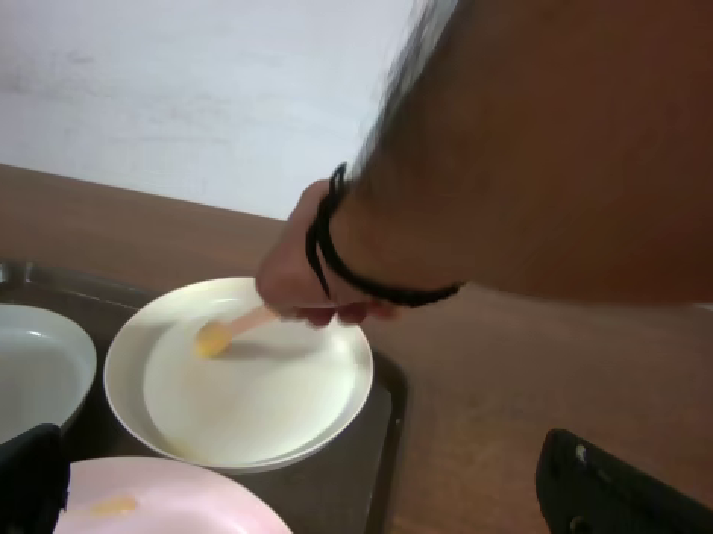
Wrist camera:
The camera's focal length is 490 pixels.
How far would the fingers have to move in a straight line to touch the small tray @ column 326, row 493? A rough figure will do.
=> approx. 9 in
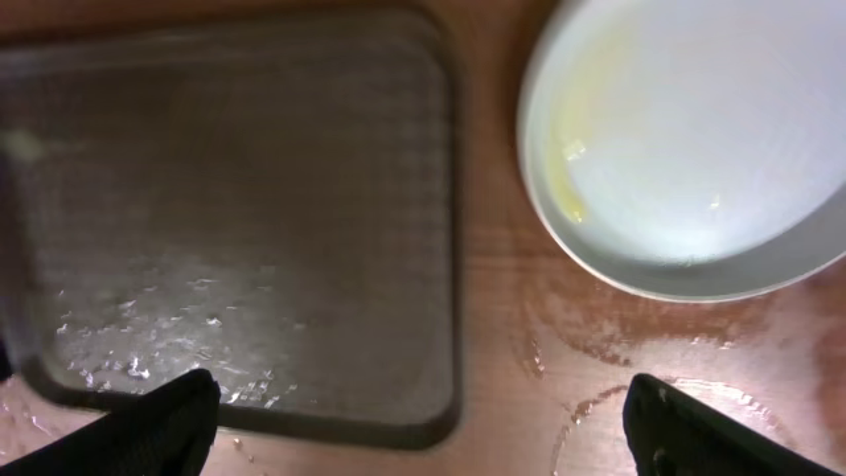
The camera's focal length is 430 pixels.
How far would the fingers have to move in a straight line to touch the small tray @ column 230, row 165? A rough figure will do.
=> approx. 10 in
